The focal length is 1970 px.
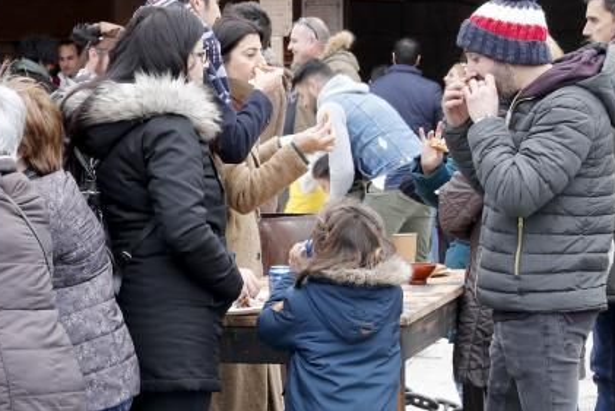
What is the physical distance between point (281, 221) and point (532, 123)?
164cm

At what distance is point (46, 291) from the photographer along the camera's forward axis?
196 inches

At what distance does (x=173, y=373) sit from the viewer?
563cm

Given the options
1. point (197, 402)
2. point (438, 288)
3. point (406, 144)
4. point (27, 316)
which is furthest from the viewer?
point (406, 144)

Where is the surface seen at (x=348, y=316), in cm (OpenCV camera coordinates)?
(12, 32, 565)

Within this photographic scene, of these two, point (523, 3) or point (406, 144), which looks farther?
point (406, 144)

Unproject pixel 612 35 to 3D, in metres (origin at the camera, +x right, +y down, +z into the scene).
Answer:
(1.09, -0.61, 7.22)

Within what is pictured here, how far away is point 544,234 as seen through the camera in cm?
597

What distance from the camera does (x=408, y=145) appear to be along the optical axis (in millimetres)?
8260

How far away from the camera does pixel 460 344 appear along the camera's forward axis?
23.0 ft

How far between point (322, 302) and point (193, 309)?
37 cm

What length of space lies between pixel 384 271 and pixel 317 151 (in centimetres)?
54

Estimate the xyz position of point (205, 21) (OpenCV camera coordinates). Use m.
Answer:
(-0.33, -0.60, 6.41)

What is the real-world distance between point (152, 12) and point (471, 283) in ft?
5.81

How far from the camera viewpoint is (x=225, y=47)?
6400 millimetres

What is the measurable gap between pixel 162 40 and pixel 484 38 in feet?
3.33

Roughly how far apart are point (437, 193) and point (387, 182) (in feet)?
4.25

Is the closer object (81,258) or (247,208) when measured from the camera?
(81,258)

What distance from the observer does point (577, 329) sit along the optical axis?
6035 millimetres

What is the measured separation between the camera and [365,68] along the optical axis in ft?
63.8

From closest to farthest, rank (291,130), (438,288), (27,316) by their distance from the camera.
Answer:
1. (27,316)
2. (438,288)
3. (291,130)

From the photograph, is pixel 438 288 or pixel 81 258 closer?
pixel 81 258

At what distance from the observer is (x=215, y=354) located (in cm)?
575
